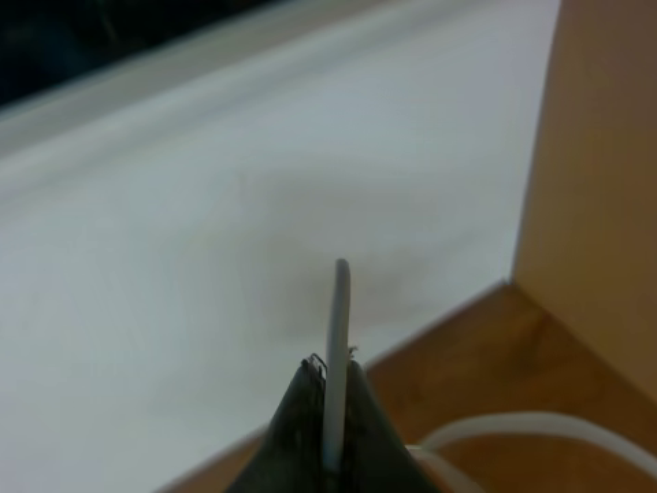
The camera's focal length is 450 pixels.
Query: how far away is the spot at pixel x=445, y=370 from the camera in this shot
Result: 50.0 cm.
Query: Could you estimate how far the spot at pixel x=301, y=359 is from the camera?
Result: 44.0 cm.
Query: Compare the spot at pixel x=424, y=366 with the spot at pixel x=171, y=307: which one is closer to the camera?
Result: The spot at pixel x=171, y=307.
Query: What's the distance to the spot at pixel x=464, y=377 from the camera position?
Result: 49.2 cm.
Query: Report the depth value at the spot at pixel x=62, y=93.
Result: 24.8 cm.
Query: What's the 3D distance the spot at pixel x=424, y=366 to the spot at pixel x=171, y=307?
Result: 30.6 cm.
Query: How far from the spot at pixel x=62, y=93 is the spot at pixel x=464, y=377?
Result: 45.2 cm.
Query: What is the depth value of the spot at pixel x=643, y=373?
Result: 44.3 cm.
